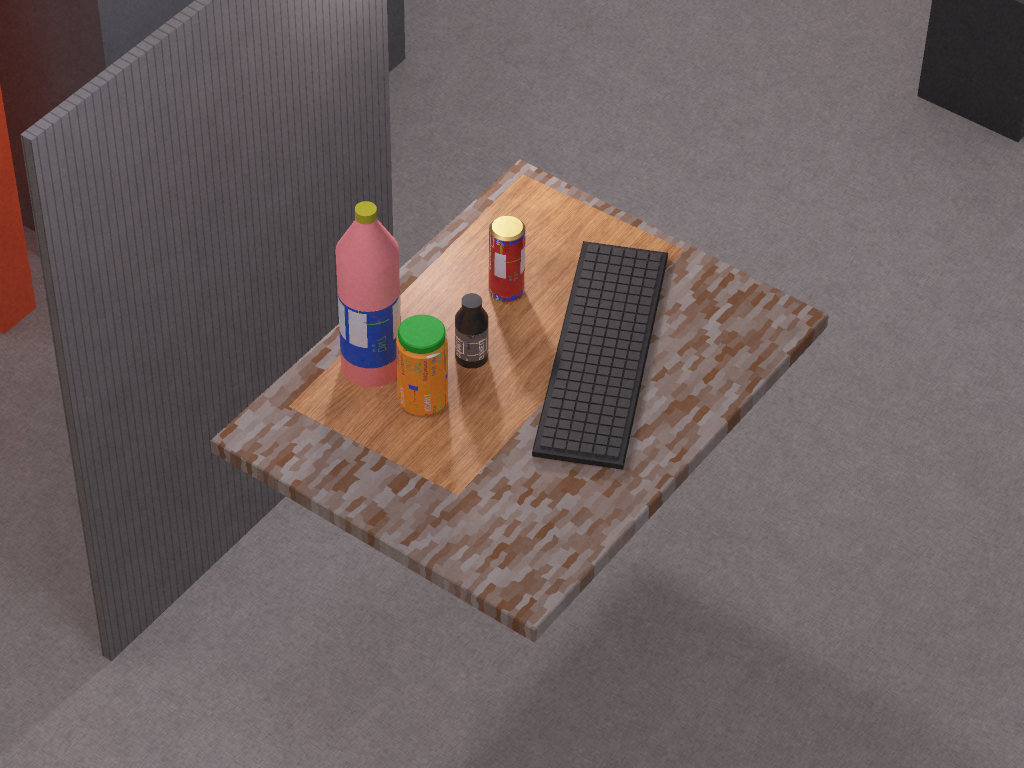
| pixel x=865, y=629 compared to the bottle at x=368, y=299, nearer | the bottle at x=368, y=299 |
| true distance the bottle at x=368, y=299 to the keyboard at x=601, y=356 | 37 centimetres |
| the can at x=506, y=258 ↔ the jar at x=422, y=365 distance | 26 centimetres |
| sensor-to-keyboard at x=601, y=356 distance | 401 centimetres |
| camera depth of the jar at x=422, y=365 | 386 centimetres |
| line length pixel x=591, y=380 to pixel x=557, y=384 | 5 centimetres |
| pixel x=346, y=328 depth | 391 centimetres |
